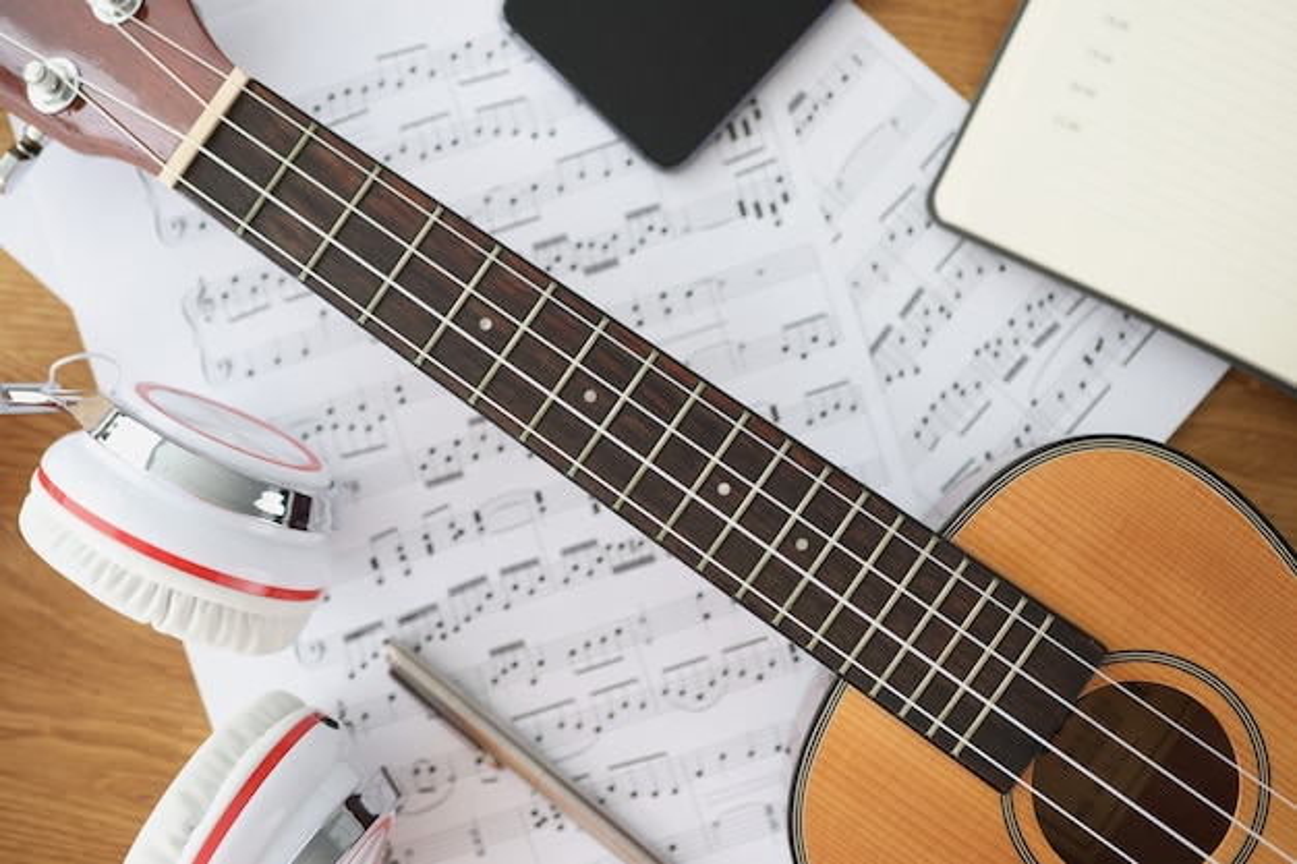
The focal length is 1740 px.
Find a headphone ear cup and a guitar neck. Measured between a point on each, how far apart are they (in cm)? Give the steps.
Headphone ear cup: at (170, 552), depth ≈ 44.1 cm
Guitar neck: at (653, 444), depth ≈ 44.1 cm
Gap in the image plane ≈ 12.5 cm
Depth gap = 44.1 − 44.1 = 0.0 cm
Distance = √(gap in the image plane² + depth gap²) = √(12.5² + 0.0²) = 12.5 cm
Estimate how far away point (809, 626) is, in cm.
44.4
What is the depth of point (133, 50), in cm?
43.8
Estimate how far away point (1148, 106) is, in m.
0.495
